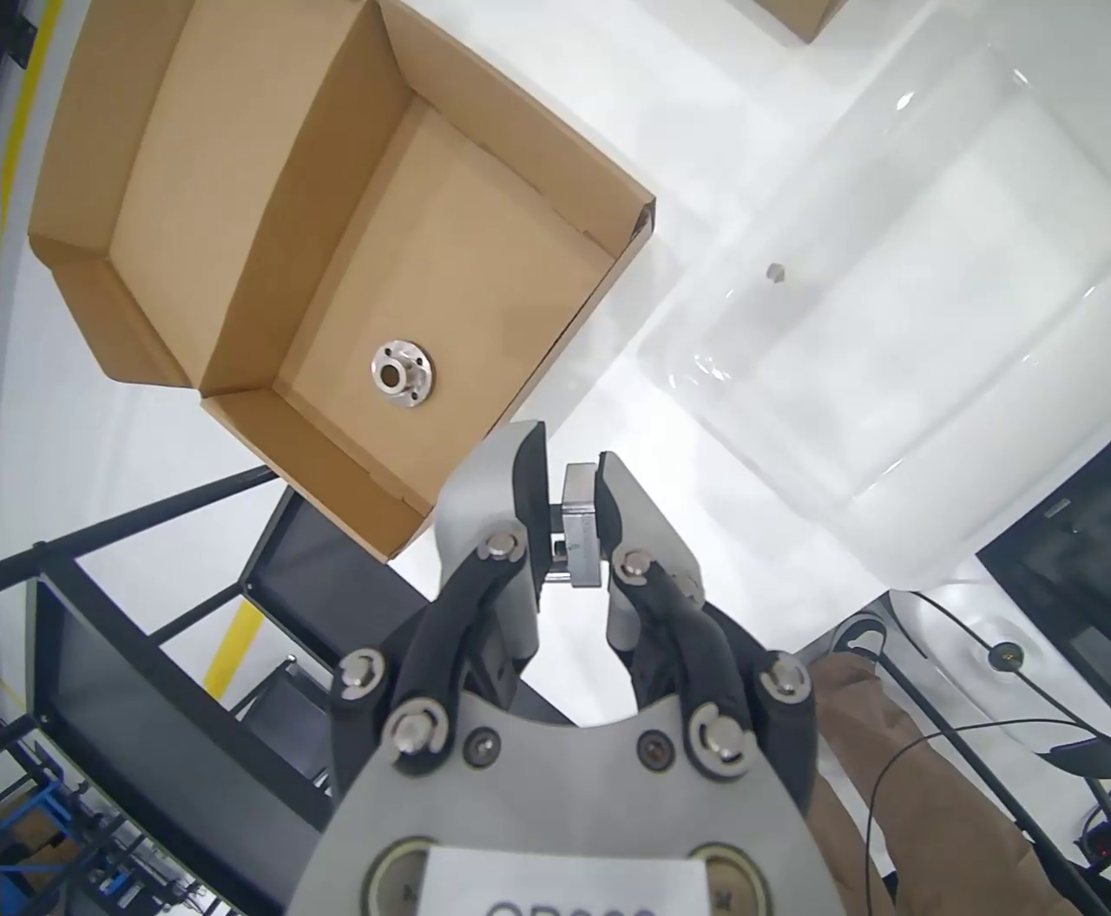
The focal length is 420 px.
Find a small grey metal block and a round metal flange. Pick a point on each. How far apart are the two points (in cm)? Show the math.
Small grey metal block: at (581, 525), depth ≈ 11.9 cm
Round metal flange: at (401, 372), depth ≈ 34.9 cm
Gap across the image ≈ 15.6 cm
Depth gap = 34.9 − 11.9 = 23.0 cm
Distance = √(gap across the image² + depth gap²) = √(15.6² + 23.0²) = 27.8 cm
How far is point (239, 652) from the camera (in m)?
1.065
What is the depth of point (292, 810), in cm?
37.5
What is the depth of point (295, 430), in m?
0.364
